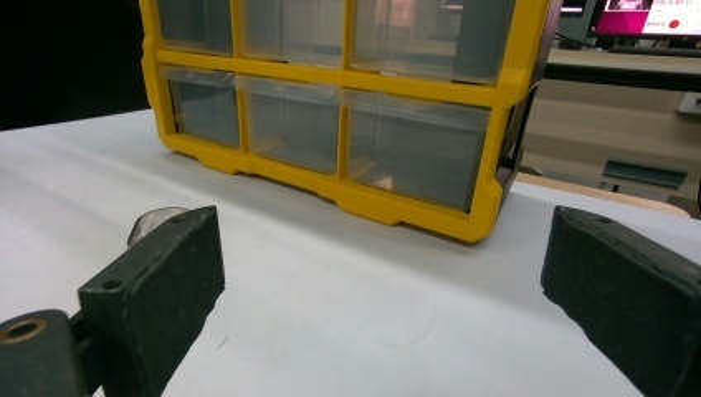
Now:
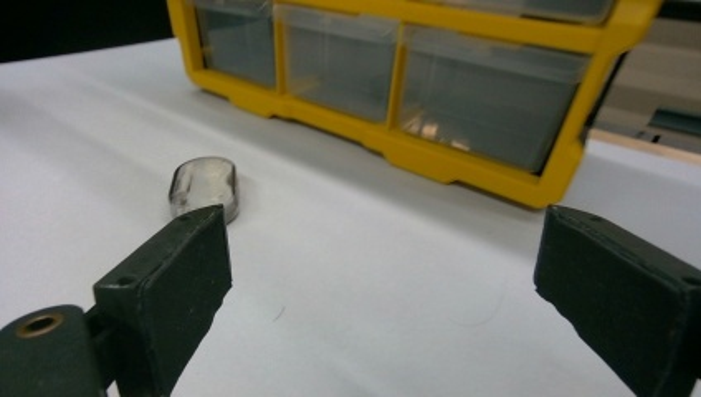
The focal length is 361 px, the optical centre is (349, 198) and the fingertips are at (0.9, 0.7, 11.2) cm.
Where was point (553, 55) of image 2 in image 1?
[464, 109]
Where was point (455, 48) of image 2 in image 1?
[387, 107]
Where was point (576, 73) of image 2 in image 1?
[482, 123]
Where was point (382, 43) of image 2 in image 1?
[326, 105]
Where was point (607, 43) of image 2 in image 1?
[500, 99]
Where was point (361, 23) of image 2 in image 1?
[308, 89]
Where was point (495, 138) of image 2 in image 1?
[430, 182]
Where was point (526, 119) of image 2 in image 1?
[454, 165]
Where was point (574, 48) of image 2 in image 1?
[478, 103]
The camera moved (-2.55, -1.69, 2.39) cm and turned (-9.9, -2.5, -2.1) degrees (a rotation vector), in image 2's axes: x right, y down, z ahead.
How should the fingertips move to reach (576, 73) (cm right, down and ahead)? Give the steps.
In image 1: (482, 123)
Lens distortion: small
With the camera's turn undone = (482, 123) rotated by (9.9, 2.5, 2.1) degrees = (512, 58)
Disparity in x = 512 - 576 = -64 px
Pixels from centre = 512 - 349 = 163 px
Depth = (focal length * move right - pixels from centre * move ahead) / disparity = (361 * (-2.55) - 163 * 2.39) / (-64) = (-920.55 - 389.57) / (-64) = -1310.12 / (-64) = 20.5 cm
Right of the camera = (x - centre x) * depth / focal length = (576 - 349) * 20.5 / 361 = 12.9 cm
Down from the camera = (y - centre y) * depth / focal length = (73 - 198) * 20.5 / 361 = -7.1 cm
Offset = (right, down, depth) - fingertips = (12.9, -7.1, 20.5) - (0.9, 0.7, 11.2) = (12.0, -7.8, 9.3) cm
If I closed now, would that point be between the fingertips? no
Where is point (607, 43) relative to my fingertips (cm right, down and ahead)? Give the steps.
In image 1: (500, 99)
Lens distortion: small
With the camera's turn undone = (500, 99) rotated by (9.9, 2.5, 2.1) degrees = (535, 32)
Disparity in x = 535 - 607 = -72 px
Pixels from centre = 535 - 349 = 186 px
Depth = (focal length * move right - pixels from centre * move ahead) / disparity = (361 * (-2.55) - 186 * 2.39) / (-72) = (-920.55 - 444.54) / (-72) = -1365.09 / (-72) = 19.0 cm
Right of the camera = (x - centre x) * depth / focal length = (607 - 349) * 19.0 / 361 = 13.6 cm
Down from the camera = (y - centre y) * depth / focal length = (43 - 198) * 19.0 / 361 = -8.2 cm
Offset = (right, down, depth) - fingertips = (13.6, -8.2, 19.0) - (0.9, 0.7, 11.2) = (12.7, -8.9, 7.8) cm
If I closed now, would that point be between the fingertips? no
